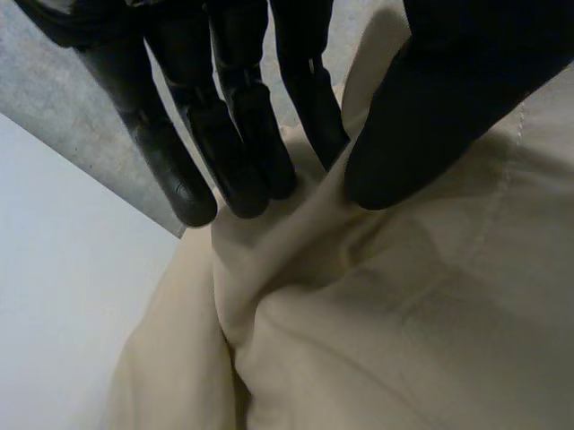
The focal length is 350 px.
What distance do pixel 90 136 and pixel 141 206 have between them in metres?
0.10

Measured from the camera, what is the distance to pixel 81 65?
1.363ft

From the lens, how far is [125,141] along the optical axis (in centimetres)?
43.5

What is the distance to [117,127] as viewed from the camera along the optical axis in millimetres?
431

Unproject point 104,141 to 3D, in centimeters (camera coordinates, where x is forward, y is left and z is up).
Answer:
(43.2, 22.6, 9.4)

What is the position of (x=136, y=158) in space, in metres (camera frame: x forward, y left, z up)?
(0.439, 0.189, 0.075)

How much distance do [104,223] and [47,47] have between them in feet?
0.72

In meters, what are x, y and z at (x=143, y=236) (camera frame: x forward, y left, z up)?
(0.409, 0.169, -0.021)

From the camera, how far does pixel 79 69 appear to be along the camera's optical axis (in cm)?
41.5

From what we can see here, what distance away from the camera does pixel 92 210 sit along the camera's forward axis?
39.1 cm

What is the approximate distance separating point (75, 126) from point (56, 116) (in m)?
0.02

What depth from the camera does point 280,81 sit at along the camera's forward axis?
445 mm

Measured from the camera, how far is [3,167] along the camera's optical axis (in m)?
0.36

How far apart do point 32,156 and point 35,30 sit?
0.491 feet

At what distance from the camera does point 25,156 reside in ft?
1.25

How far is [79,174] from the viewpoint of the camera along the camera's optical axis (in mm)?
407

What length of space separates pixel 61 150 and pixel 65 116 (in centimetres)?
4.2

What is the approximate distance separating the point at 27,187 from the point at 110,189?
93 millimetres
